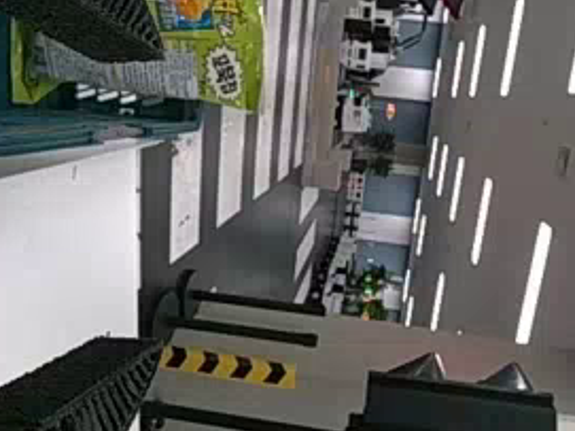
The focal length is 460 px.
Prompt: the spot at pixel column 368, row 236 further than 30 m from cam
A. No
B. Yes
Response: A. No

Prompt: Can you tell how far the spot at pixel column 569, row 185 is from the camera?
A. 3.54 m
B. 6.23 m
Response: A. 3.54 m

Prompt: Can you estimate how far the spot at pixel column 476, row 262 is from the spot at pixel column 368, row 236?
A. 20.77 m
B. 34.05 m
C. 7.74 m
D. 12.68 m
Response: C. 7.74 m

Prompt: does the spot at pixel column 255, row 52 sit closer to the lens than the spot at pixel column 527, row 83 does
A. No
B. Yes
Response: B. Yes

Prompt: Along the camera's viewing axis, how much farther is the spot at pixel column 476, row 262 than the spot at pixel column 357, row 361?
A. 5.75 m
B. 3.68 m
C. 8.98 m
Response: B. 3.68 m

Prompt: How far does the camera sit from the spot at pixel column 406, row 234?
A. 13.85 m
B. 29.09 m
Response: A. 13.85 m

